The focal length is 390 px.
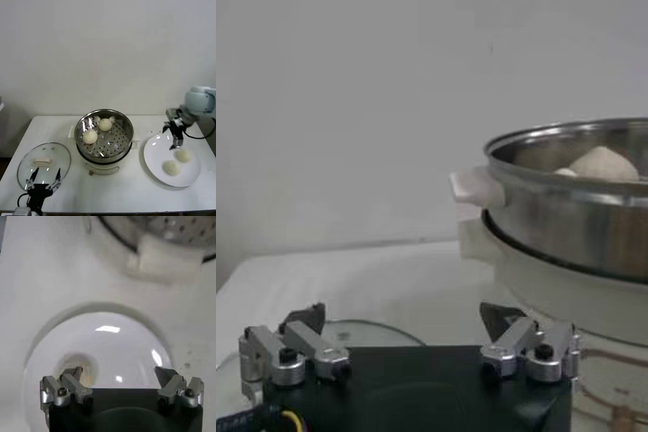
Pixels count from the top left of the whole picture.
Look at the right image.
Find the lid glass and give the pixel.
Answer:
(356, 335)

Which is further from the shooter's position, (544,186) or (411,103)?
(411,103)

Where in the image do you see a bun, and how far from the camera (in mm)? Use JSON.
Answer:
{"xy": [606, 162], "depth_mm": 449}

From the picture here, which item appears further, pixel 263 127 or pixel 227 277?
pixel 227 277

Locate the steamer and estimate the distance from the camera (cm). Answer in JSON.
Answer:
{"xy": [627, 222], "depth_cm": 27.3}

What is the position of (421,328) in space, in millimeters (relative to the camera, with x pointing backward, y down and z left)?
(-486, 141, 16)

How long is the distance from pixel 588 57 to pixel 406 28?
0.958ft

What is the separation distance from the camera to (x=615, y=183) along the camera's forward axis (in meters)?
0.27

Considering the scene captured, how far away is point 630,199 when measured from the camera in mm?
267

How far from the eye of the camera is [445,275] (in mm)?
608

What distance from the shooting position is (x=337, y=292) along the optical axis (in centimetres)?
56.9

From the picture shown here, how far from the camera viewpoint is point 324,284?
0.59 m

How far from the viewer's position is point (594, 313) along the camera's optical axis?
0.30 m

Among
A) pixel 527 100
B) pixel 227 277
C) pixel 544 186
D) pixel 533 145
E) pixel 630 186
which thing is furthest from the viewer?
pixel 227 277

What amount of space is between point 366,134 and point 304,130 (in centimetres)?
10.7

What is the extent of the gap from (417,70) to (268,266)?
421 mm

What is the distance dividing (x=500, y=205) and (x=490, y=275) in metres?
0.27

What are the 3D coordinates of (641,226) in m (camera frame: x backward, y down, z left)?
(-0.270, 0.007, -0.136)

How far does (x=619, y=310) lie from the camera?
29.5cm

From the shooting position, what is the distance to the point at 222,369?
419 millimetres
